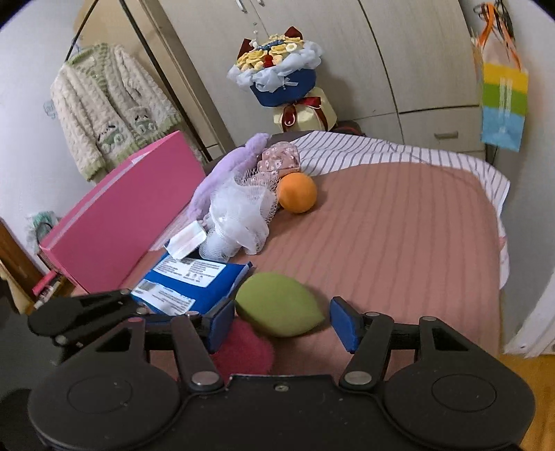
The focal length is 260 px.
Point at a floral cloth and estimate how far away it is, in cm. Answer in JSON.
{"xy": [281, 158], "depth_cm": 25.0}
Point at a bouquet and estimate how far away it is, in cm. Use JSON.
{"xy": [277, 66], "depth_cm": 56.5}
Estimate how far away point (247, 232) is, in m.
0.226
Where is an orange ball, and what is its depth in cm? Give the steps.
Position in the image: (298, 193)
Opposite edges: (293, 172), (301, 213)
Apparent span = √((301 - 293)² + (213 - 172)²) = 42 px
True span ≈ 4.1 cm
Distance = focal length · true span / apparent span = 260 · 4.1 / 42 = 25.4 cm
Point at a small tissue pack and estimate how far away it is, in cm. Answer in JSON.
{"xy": [185, 239], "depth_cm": 23.7}
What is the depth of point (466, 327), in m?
0.119
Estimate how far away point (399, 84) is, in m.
0.699
